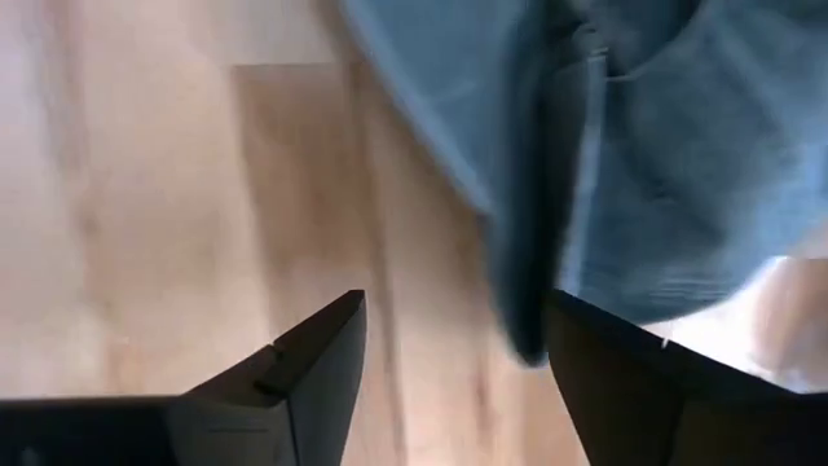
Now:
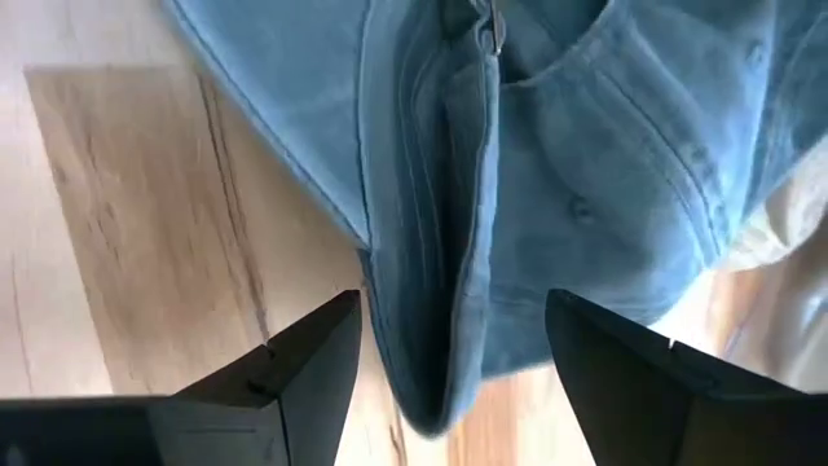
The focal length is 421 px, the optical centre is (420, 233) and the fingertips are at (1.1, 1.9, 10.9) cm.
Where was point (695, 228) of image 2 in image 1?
[770, 210]
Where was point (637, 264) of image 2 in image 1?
[711, 242]
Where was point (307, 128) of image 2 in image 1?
[445, 116]
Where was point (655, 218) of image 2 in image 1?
[730, 200]
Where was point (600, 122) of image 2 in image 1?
[687, 114]
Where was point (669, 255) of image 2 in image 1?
[742, 235]
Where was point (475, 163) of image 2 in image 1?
[574, 149]
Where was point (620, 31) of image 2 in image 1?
[711, 36]
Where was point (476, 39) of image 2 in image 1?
[577, 42]
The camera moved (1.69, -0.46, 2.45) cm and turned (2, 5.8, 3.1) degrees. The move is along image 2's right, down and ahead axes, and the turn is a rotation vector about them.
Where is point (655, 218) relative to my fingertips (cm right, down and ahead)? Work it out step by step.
Same point in image 1: (730, 200)
Lens distortion: small, but the shift is too small to rely on once the turn is undone
Depth by eye ≈ 11.7 cm
Right of the camera = (x − centre x) × depth / focal length = (655 − 420) × 11.7 / 421 = 6.5 cm
Down from the camera = (y − centre y) × depth / focal length = (218 − 233) × 11.7 / 421 = -0.4 cm
From the fingertips = (right, down, depth) − fingertips = (6.5, -0.4, 11.7) − (1.1, 1.9, 10.9) = (5.4, -2.3, 0.8) cm
Between the fingers? no
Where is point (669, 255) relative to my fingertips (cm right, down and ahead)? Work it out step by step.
Same point in image 1: (742, 235)
Lens distortion: small, but the shift is too small to rely on once the turn is undone
Depth by eye ≈ 12.1 cm
Right of the camera = (x − centre x) × depth / focal length = (669 − 420) × 12.1 / 421 = 7.2 cm
Down from the camera = (y − centre y) × depth / focal length = (255 − 233) × 12.1 / 421 = 0.6 cm
From the fingertips = (right, down, depth) − fingertips = (7.2, 0.6, 12.1) − (1.1, 1.9, 10.9) = (6.1, -1.3, 1.2) cm
Between the fingers? no
